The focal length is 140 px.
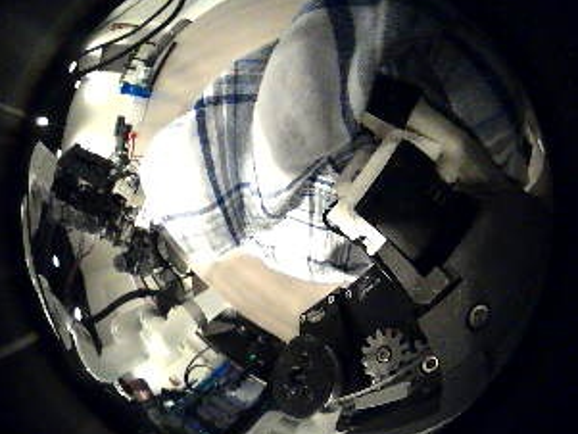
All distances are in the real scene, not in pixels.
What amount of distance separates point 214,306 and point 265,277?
1.032 feet

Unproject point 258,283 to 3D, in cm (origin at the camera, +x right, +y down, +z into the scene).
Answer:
(-6.0, 13.1, 26.8)

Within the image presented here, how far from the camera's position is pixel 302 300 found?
0.23 m

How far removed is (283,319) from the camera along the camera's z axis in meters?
0.26

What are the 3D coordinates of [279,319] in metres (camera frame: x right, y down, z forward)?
(-0.019, 0.218, 0.268)

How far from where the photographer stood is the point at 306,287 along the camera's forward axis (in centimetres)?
22.3

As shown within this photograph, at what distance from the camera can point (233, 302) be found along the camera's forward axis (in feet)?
1.07

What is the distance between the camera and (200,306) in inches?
14.58

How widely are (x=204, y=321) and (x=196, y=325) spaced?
0.03 metres

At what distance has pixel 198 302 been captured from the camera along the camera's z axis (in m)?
0.38

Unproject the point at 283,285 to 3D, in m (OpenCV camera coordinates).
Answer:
(-0.010, 0.120, 0.242)

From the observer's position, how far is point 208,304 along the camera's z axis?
39.2 cm

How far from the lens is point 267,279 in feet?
0.84

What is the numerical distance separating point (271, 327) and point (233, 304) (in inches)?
4.53

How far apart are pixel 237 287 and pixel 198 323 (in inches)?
9.15

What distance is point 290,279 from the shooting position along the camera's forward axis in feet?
0.76
